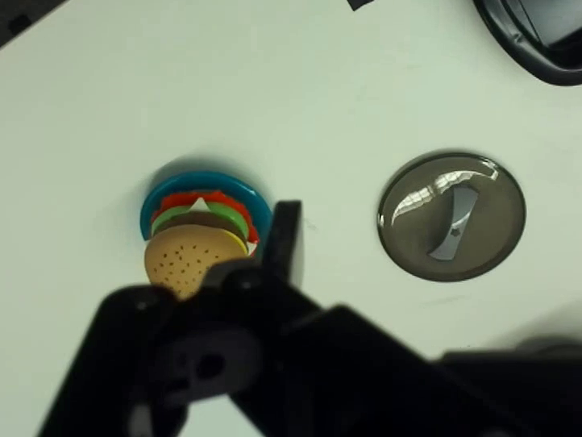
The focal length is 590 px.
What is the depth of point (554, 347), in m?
0.511
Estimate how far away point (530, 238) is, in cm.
46.6
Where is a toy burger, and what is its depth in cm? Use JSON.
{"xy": [206, 216], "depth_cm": 40.6}
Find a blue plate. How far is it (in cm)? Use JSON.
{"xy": [199, 180], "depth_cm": 42.4}
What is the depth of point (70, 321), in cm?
49.5
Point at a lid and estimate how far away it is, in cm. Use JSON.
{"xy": [454, 212], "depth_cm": 43.9}
